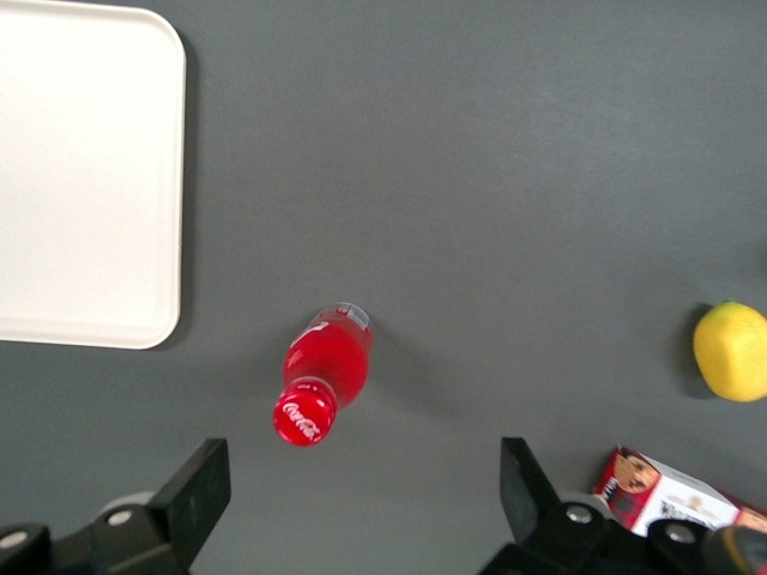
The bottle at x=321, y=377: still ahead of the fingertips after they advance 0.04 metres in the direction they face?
yes
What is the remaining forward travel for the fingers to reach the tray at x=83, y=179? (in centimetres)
around 23.2 centimetres
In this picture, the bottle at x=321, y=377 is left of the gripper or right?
left
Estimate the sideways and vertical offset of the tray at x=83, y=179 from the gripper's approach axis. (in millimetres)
left by 240 millimetres, then up by 113 millimetres
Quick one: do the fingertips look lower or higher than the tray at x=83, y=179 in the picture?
lower
